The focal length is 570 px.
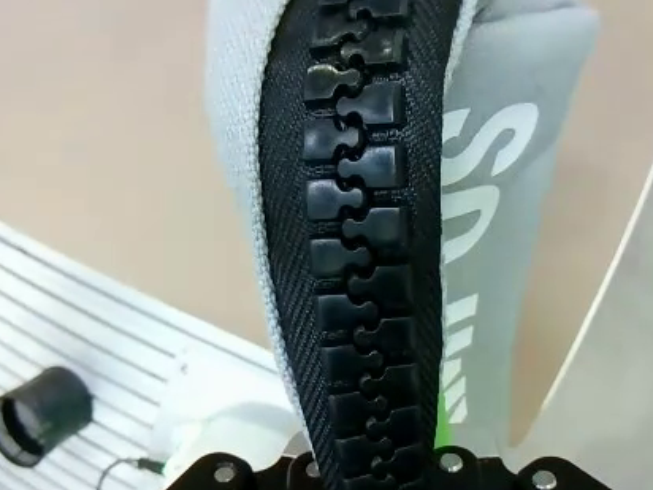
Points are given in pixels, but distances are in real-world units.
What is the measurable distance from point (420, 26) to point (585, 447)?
1385 mm

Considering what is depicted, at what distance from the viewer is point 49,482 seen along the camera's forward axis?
0.63 metres

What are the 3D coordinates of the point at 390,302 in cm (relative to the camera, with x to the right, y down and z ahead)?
(0.9, 0.8, 7.7)

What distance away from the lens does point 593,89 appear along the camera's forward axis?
0.33 m

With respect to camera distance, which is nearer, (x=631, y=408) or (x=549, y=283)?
(x=549, y=283)

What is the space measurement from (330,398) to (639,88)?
13.43 inches

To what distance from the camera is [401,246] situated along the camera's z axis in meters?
0.07

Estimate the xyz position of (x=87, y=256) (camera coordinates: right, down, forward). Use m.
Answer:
(-0.181, 0.008, 0.413)

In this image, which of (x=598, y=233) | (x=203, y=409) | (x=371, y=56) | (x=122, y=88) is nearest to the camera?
(x=371, y=56)

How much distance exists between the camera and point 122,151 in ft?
1.30

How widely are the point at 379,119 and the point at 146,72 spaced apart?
1.175 feet

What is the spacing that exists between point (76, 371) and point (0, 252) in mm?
162

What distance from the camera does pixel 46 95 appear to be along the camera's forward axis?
0.40 m

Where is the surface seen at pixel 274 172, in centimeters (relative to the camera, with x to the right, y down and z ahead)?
(-0.7, -0.9, 7.5)

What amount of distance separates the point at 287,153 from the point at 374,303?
23 millimetres

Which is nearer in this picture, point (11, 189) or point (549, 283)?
point (549, 283)

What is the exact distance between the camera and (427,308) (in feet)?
0.26

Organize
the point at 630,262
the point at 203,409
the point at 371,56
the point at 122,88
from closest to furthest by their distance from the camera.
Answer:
the point at 371,56 < the point at 122,88 < the point at 203,409 < the point at 630,262

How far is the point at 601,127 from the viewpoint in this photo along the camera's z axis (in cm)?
33.6

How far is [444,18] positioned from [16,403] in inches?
23.11

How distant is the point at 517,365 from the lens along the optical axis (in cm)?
36.7

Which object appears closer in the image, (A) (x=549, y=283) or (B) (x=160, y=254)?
(A) (x=549, y=283)

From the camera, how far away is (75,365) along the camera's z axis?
1.949 feet
